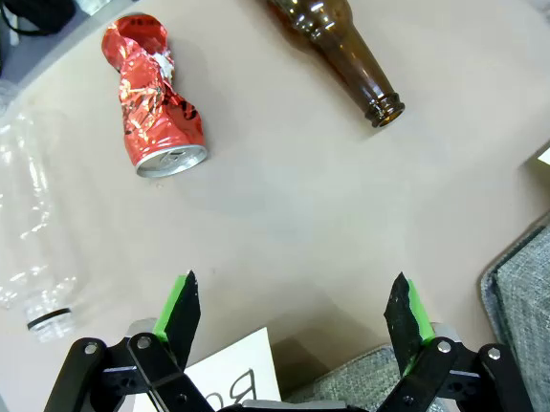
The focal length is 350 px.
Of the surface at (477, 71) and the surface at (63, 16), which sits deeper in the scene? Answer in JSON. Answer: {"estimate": "surface at (63, 16)"}
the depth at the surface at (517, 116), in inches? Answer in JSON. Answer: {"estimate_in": 8.9}
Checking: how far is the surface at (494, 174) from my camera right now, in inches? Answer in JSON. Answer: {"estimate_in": 8.9}
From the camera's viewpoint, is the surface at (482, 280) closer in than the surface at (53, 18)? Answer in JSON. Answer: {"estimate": true}
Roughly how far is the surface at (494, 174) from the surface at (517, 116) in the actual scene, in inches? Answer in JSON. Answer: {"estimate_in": 2.3}
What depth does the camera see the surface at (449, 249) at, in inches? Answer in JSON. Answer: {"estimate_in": 9.0}
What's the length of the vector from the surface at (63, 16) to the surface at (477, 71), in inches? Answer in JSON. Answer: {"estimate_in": 65.7}
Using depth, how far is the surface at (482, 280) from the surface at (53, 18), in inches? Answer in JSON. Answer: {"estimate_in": 68.4}
